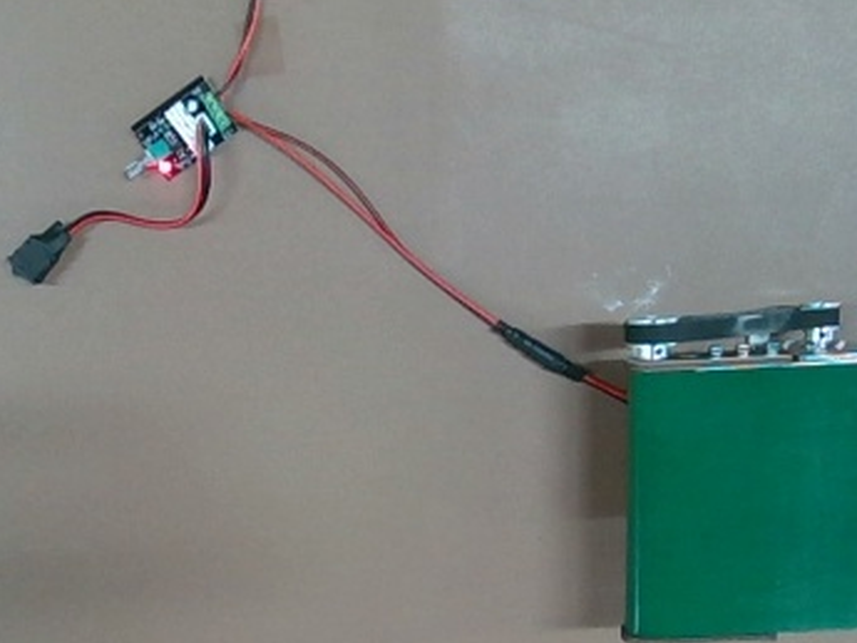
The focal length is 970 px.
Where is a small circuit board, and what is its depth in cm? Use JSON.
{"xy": [167, 132], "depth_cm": 52.9}
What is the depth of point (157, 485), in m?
0.589
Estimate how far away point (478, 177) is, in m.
0.540
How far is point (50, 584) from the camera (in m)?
0.607
